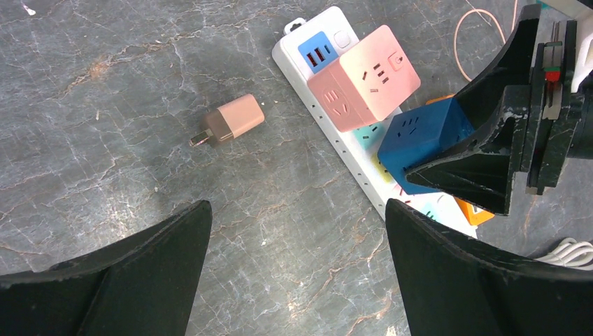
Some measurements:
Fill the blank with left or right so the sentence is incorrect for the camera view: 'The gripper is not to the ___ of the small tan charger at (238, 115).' right
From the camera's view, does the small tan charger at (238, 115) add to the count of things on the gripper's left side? yes
